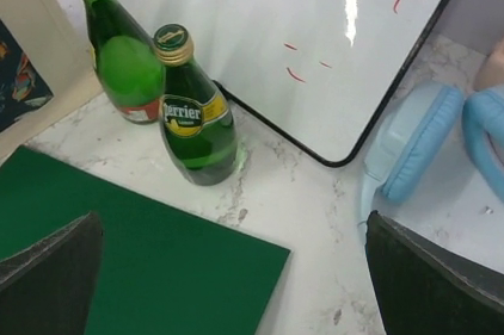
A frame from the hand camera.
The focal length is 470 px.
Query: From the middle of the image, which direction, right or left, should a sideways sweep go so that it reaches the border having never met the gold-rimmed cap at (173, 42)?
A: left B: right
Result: B
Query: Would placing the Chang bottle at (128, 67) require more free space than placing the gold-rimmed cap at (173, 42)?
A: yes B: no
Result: A
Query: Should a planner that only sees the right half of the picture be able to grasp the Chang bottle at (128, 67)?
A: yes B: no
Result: B
